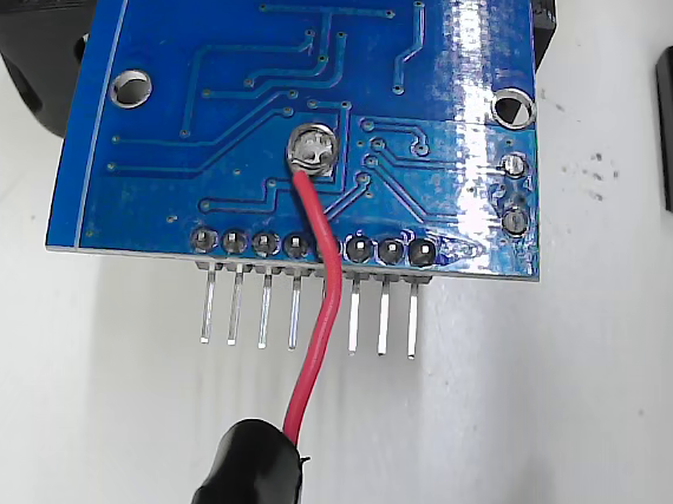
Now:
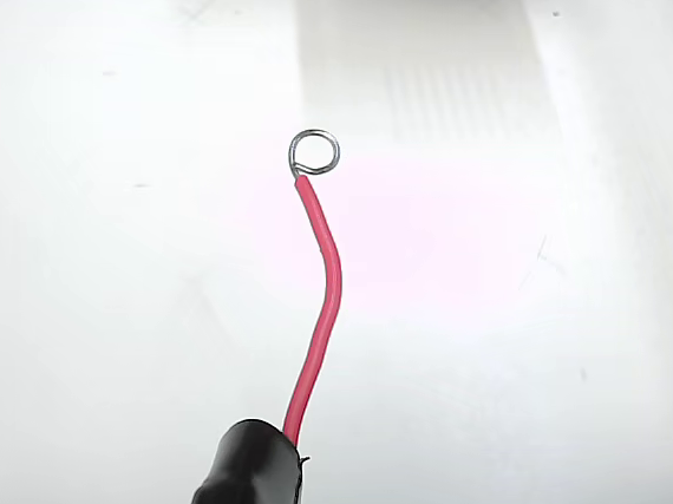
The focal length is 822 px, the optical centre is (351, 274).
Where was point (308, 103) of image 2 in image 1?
[85, 399]
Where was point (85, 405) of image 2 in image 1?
out of view
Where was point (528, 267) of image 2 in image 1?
out of view
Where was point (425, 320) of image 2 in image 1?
out of view
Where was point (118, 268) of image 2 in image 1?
out of view
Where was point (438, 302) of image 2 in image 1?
out of view
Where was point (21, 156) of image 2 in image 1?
out of view
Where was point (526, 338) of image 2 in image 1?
out of view
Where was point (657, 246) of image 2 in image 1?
out of view
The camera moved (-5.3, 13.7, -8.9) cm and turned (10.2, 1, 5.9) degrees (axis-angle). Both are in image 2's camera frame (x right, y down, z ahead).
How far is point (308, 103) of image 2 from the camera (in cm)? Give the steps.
Same point in image 1: (85, 399)
Lens distortion: too large to triangulate
Depth by eye ≈ 28.2 cm
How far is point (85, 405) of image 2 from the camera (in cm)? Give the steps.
Same point in image 1: out of view, so can't triangulate
Depth by eye ≈ 23.7 cm
